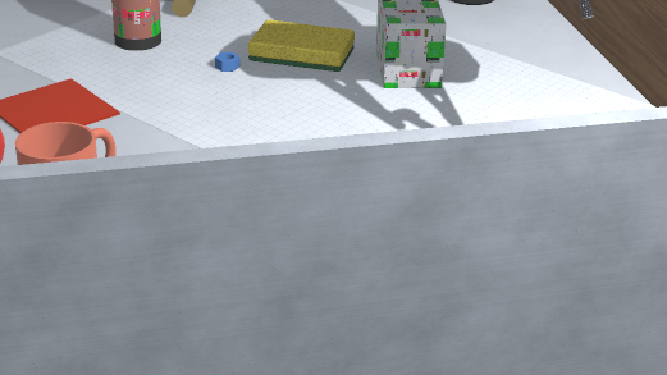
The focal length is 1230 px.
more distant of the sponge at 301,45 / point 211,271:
sponge at 301,45
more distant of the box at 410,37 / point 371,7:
point 371,7
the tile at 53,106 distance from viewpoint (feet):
4.4
